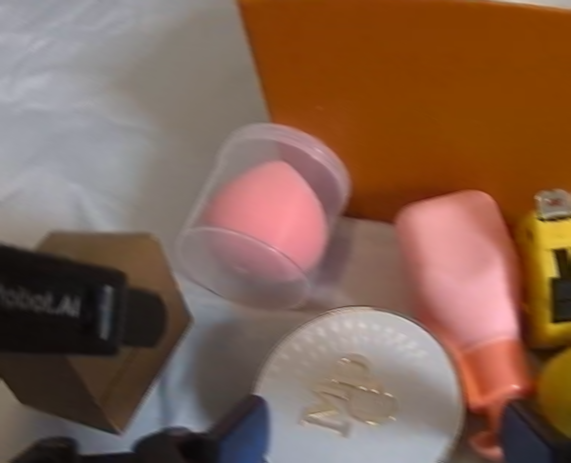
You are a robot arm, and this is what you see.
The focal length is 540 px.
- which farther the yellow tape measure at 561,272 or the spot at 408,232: spot at 408,232
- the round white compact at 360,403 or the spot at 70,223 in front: round white compact at 360,403
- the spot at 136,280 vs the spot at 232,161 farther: spot at 232,161
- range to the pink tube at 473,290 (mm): 192
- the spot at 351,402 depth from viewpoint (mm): 181
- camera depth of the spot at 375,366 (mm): 188
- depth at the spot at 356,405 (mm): 180
